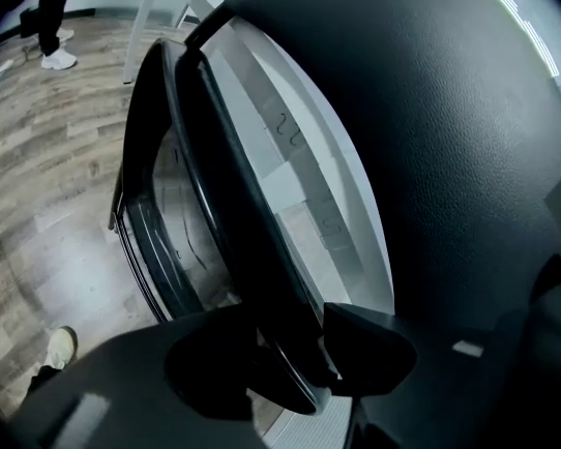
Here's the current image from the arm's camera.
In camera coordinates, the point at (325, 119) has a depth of 4.4 in.
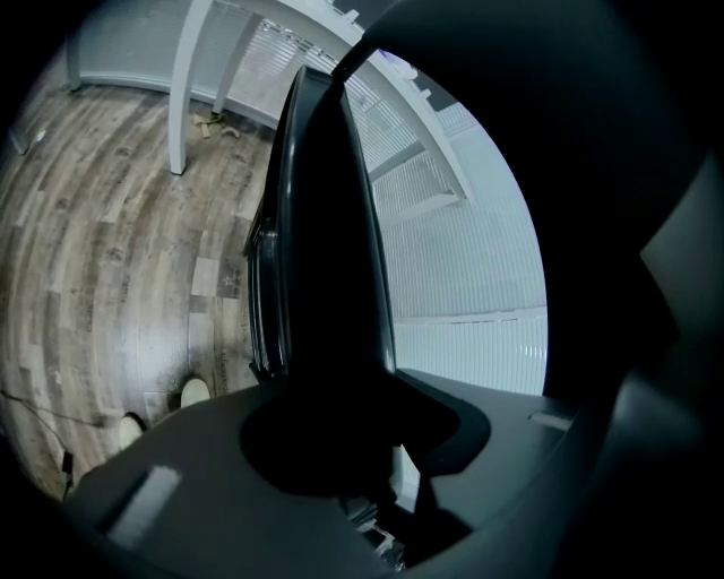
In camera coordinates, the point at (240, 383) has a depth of 21.3 in.
